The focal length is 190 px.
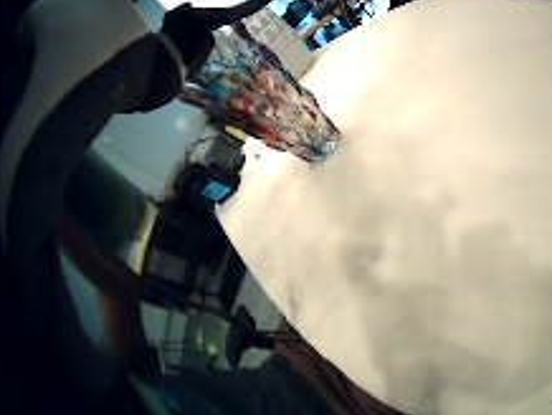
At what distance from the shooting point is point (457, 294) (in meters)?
0.094

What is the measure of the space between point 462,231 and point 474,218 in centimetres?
1.4

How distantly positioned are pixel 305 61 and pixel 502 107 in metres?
0.720

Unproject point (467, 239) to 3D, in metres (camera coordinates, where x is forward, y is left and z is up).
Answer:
(0.099, -0.134, -0.031)

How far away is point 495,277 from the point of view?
75mm

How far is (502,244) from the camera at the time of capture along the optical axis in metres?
0.075

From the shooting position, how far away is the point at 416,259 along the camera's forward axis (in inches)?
5.10

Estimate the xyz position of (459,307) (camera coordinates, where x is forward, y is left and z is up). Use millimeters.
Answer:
(89, -115, -78)

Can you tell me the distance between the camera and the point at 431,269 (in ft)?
0.383

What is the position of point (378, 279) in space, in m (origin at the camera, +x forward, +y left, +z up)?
(0.153, -0.085, -0.067)

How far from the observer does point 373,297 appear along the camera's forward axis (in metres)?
0.153

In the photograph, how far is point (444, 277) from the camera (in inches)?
4.21

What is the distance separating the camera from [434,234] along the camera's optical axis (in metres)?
0.122

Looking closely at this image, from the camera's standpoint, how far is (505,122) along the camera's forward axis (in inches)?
3.10
